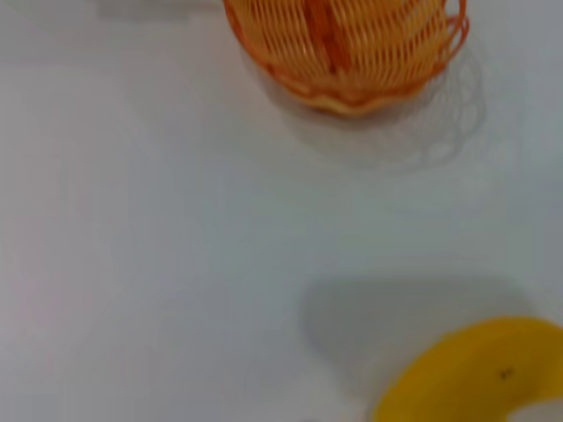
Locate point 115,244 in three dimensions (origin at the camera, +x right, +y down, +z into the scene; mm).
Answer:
(-75, 14, 234)

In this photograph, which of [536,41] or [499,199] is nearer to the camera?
[499,199]

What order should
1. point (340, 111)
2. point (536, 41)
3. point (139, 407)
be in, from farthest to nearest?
1. point (536, 41)
2. point (340, 111)
3. point (139, 407)

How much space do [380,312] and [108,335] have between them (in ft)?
0.37

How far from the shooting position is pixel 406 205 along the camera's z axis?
0.25 m

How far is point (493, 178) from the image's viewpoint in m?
0.26

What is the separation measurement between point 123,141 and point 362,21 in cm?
14.2

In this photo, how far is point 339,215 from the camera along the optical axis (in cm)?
24.5

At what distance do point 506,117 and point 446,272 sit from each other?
0.10m

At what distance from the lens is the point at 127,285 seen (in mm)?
225

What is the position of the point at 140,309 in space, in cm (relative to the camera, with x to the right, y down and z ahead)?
(-6.1, 4.0, 22.1)

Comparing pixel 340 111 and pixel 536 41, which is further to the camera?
pixel 536 41

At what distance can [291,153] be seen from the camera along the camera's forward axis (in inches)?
10.25

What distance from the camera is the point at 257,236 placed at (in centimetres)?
23.8

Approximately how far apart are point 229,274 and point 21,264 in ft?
0.29

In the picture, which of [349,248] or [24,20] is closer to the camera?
[349,248]

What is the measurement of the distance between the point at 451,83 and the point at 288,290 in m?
0.15

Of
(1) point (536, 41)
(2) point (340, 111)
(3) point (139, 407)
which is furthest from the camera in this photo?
(1) point (536, 41)

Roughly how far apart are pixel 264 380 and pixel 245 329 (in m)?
0.02

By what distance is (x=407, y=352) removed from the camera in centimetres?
21.7

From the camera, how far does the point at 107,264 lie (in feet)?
0.75

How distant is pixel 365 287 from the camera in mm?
229

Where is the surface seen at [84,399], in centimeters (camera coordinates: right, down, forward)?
(-7.7, 7.1, 20.4)
